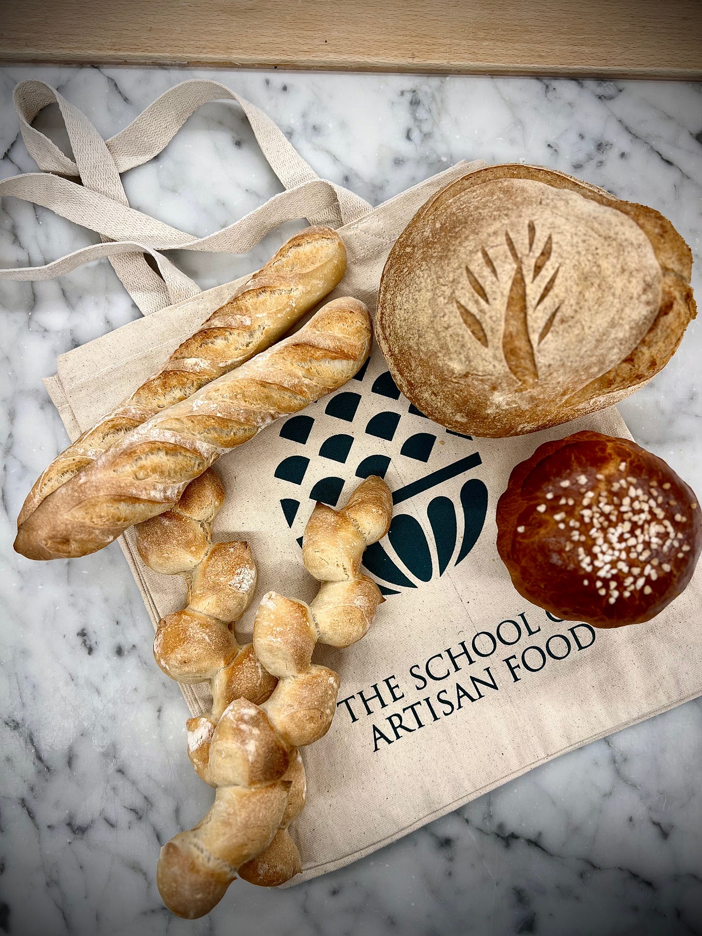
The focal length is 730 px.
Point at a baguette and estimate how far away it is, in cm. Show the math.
Location: (196, 435)
Opposite edges: (22, 553), (368, 317)
Size in pixels = √((368 − 22)² + (553 − 317)²) = 419 px
Real size ≈ 31.7 cm
Distance = focal length × real size / size in pixels = 730 × 31.7 / 419 = 55.2 cm
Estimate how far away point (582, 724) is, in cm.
60.4
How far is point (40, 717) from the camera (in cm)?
63.4
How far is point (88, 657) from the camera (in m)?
0.638
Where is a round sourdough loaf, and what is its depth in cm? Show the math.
Location: (530, 300)
Opposite edges: (378, 331), (690, 269)
Size in pixels = √((690 − 378)² + (331 − 269)²) = 318 px
Real size ≈ 21.8 cm
Distance = focal length × real size / size in pixels = 730 × 21.8 / 318 = 50.0 cm
